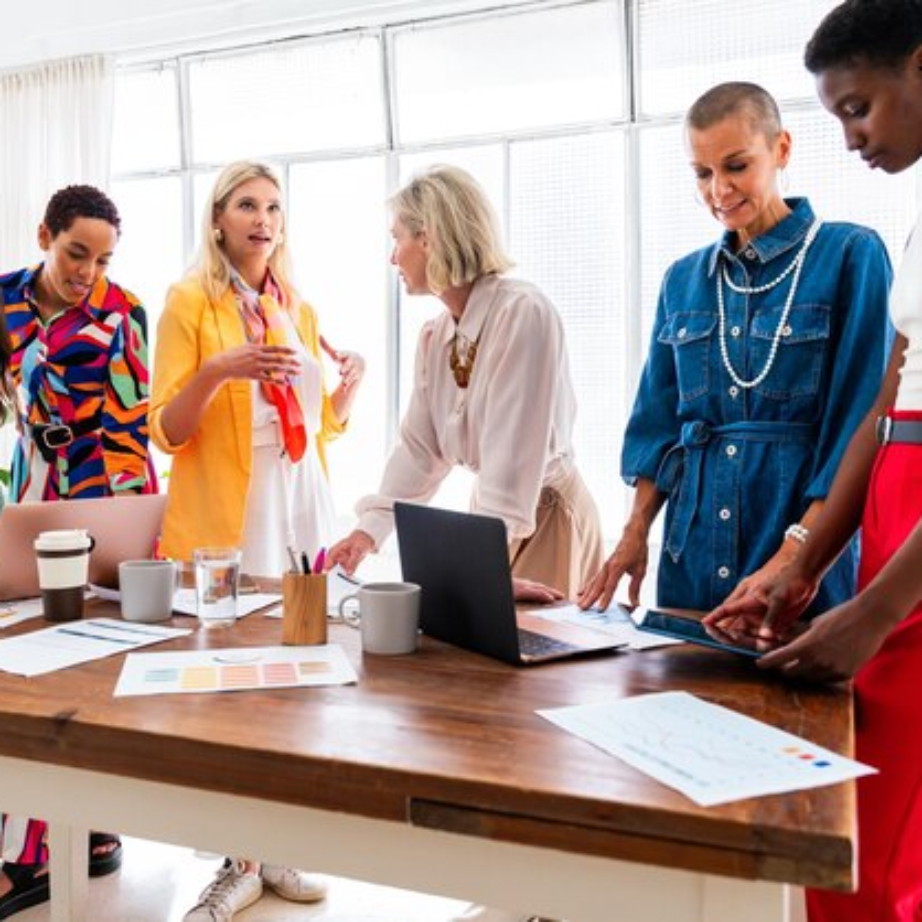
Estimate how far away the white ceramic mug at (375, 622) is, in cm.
143.4
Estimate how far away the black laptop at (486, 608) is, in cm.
142.5
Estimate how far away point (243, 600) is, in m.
1.79
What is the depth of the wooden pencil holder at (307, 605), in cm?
148.7
